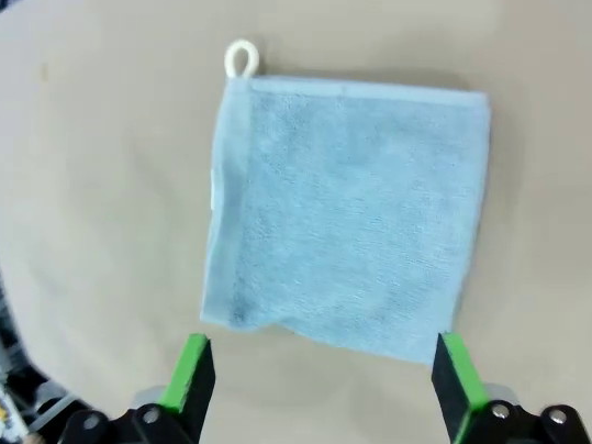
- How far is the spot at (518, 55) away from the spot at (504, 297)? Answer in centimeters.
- 15.4 cm
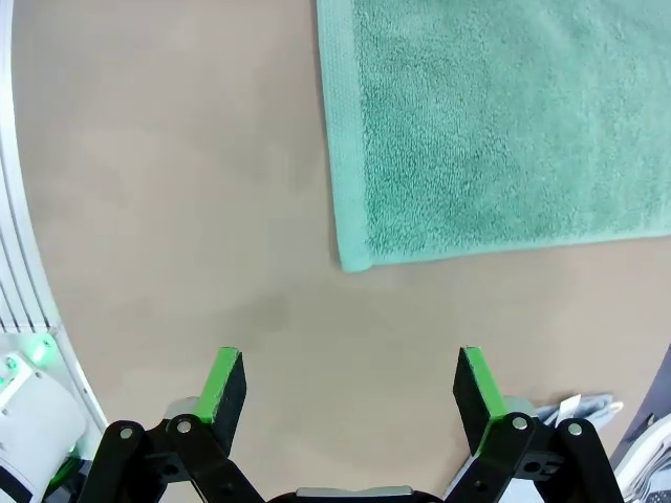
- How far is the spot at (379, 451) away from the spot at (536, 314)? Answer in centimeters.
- 17.4 cm
